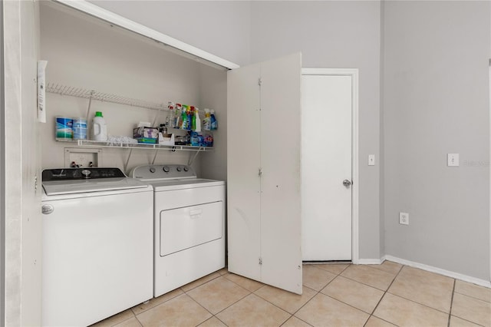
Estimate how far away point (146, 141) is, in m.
2.312
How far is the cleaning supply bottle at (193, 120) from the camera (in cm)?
263.7
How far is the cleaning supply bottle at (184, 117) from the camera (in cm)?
257.0
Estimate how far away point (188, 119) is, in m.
2.609
